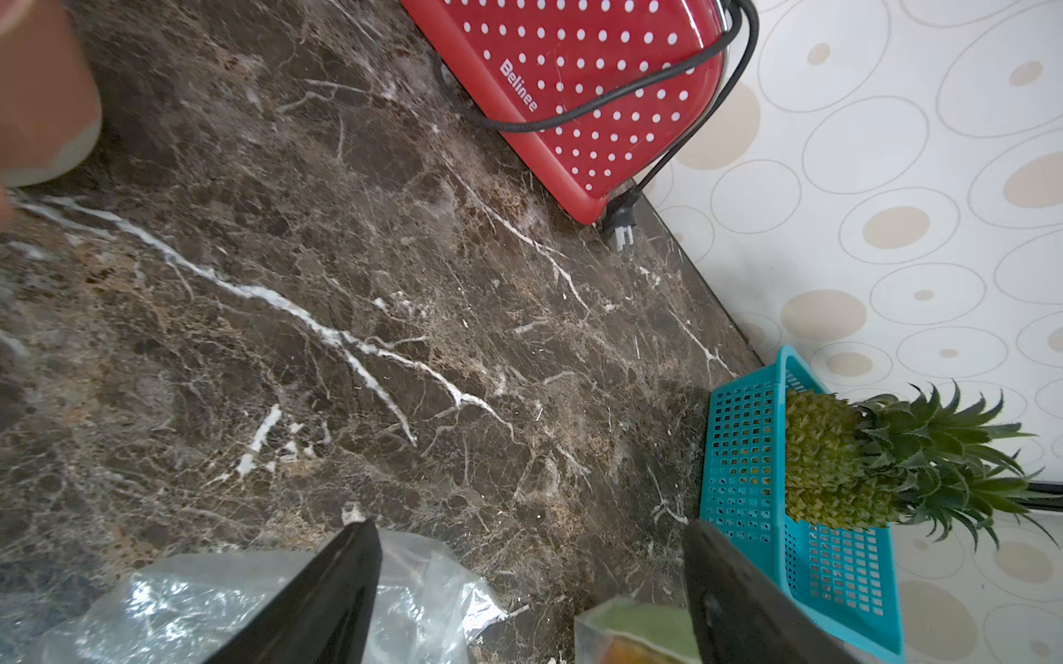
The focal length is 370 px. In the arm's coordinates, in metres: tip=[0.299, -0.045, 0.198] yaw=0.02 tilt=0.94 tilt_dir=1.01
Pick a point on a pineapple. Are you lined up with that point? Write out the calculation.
Pineapple: at (887, 460)
Spot straight below the gripper: (350, 483)
Offset right in the picture ≈ 0.447 m
Offset up in the picture ≈ 0.005 m
Picture right, in the arm's axes = (cos(yaw), sin(yaw)) = (cos(0.02), sin(0.02)) = (1.000, 0.020)
Picture up, in the arm's axes = (-sin(yaw), cos(yaw)) = (-0.020, 1.000)
Move = offset right × picture right + offset up × picture up = 0.447 × (1.000, 0.020) + 0.005 × (-0.020, 1.000) = (0.447, 0.014) m
New position = tip + move = (0.299, -0.045) + (0.447, 0.014) = (0.746, -0.031) m
Length of the move = √(0.447² + 0.014²) = 0.447 m
Lined up (within 0.02 m)? 0.447 ≥ 0.02, so no
